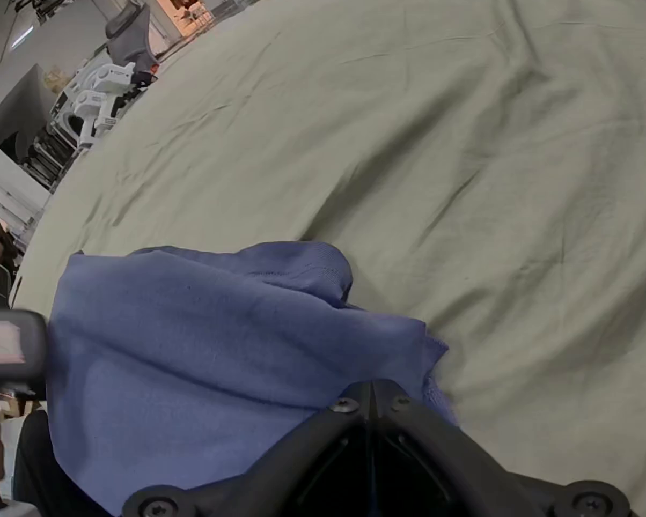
1. how far apart the surface at (379, 193) and the surface at (239, 247)
Round it.
9 cm.
2. How much distance separates the camera from the surface at (379, 193)? Round it.
15 cm.
3. Ranking the surface at (632, 168) and the surface at (429, 85) by distance from the camera, which comes out farther?
The surface at (429, 85).
4. need distance the surface at (455, 167) to the surface at (429, 85)
Round it.
8 cm.
5. the camera and the surface at (239, 247) less than 10 cm apart?
No.
6. Where along the depth axis is the surface at (337, 59), counting from the camera? Round it.
25 cm.
